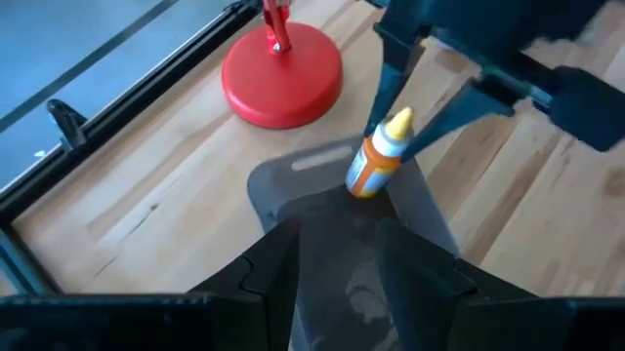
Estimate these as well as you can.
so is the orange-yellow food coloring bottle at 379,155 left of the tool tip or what No
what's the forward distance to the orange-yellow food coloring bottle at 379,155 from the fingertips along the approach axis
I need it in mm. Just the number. 125
